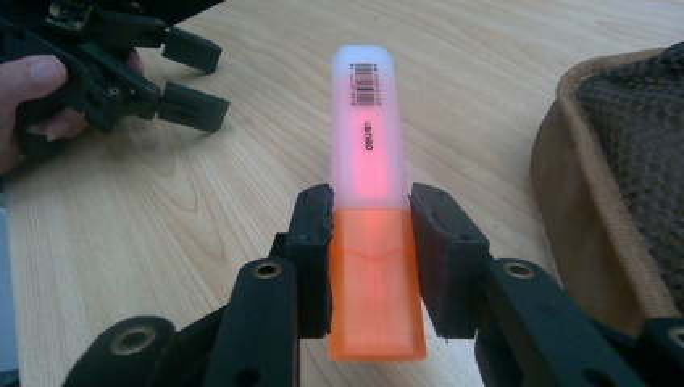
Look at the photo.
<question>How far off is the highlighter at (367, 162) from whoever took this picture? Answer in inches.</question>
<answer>Somewhere near 4.4 in.</answer>
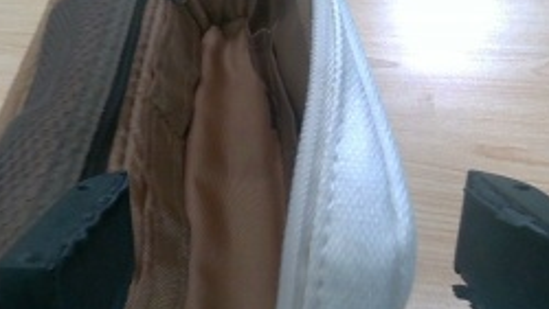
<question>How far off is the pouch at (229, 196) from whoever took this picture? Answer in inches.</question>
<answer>Somewhere near 7.4 in.</answer>
